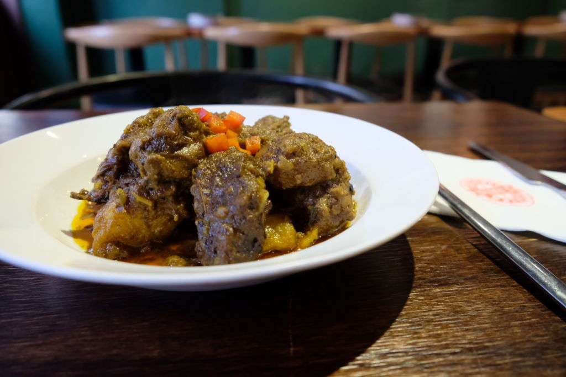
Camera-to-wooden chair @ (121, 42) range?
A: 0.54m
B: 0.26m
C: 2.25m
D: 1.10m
C
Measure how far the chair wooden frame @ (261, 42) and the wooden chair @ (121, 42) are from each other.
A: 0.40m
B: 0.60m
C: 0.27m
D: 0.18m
B
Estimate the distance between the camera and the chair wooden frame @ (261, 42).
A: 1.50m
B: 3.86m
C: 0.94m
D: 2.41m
D
